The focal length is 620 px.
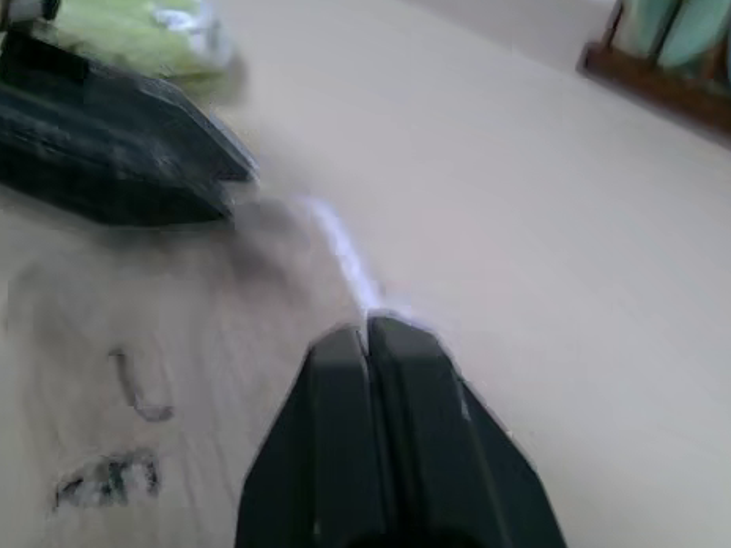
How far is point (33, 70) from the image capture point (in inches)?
5.78

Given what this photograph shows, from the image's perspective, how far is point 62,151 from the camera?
0.117 metres

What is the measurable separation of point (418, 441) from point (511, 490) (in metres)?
0.010

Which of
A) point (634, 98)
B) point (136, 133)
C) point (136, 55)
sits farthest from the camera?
point (634, 98)

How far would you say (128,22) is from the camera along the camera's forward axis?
12.99 inches

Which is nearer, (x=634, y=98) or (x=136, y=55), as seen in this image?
(x=136, y=55)

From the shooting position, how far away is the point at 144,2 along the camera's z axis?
1.156ft

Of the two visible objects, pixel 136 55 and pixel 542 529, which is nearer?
pixel 542 529

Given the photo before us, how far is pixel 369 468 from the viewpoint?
62mm

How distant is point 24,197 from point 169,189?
0.030 metres

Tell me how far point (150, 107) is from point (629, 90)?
37.4 cm

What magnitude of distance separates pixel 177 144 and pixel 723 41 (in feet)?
1.273

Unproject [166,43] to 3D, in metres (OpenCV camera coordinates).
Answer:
(-0.105, -0.121, 0.322)

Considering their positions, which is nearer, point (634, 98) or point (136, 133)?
point (136, 133)

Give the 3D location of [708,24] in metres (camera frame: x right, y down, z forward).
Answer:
(0.203, -0.148, 0.397)

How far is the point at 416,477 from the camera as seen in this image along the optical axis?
6.2 centimetres

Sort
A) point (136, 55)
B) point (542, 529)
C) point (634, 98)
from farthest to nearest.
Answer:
point (634, 98)
point (136, 55)
point (542, 529)

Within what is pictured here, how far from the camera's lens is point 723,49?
0.410 m

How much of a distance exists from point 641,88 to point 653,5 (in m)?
0.063

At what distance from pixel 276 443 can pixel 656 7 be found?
18.47 inches

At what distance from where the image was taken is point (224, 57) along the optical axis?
0.368 m

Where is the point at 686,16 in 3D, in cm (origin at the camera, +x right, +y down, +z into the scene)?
(19.3, -15.6, 40.3)

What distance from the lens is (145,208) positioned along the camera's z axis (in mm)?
127
